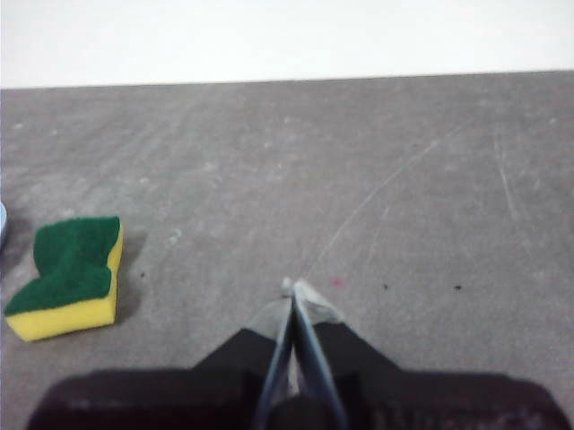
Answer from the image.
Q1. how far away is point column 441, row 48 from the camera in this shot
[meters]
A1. I'd say 0.697 m.

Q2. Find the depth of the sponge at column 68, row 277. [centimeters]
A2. Somewhere near 28.7 cm.

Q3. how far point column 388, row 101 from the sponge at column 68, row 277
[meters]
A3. About 0.512 m apart.

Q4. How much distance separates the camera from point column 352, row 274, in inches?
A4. Estimated at 12.7 in.

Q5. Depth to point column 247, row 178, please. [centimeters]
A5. About 45.8 cm.

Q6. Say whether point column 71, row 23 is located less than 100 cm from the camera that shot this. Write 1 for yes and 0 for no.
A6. 1

